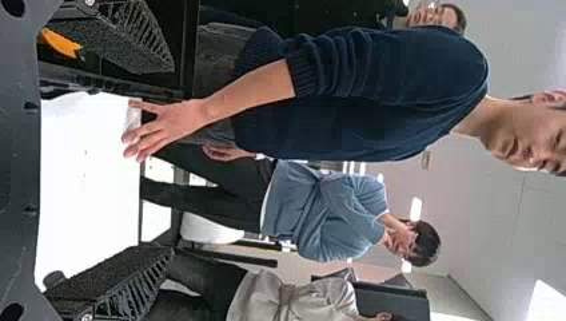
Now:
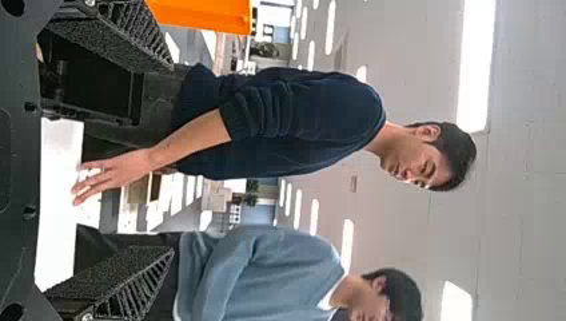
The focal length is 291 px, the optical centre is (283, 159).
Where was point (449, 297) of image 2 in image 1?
[543, 299]
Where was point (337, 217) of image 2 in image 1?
[404, 193]
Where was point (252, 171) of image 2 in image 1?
[318, 149]
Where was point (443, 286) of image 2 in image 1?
[534, 285]
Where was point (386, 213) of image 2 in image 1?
[464, 194]
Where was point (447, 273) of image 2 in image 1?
[541, 270]
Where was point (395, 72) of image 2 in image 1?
[489, 30]
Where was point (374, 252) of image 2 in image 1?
[446, 235]
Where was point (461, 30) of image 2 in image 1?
out of view
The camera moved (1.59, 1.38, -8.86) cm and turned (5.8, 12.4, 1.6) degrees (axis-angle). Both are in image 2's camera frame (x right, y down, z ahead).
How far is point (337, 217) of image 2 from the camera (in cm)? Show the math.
Match in image 1: (404, 193)
Lens distortion: small
Corrected for the turn = (404, 193) rotated by (-5.8, -12.4, -1.6) degrees = (338, 218)
Parallax in x = 338 − 337 = 1 px, too small to triangulate
Estimated depth ≈ 512.0 cm
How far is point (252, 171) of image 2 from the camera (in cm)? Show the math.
Match in image 1: (318, 149)
Lens distortion: small
Corrected for the turn = (318, 149) rotated by (-5.8, -12.4, -1.6) degrees = (255, 179)
Parallax in y = 179 − 171 = 8 px, too small to triangulate
Estimated depth ≈ 83.1 cm
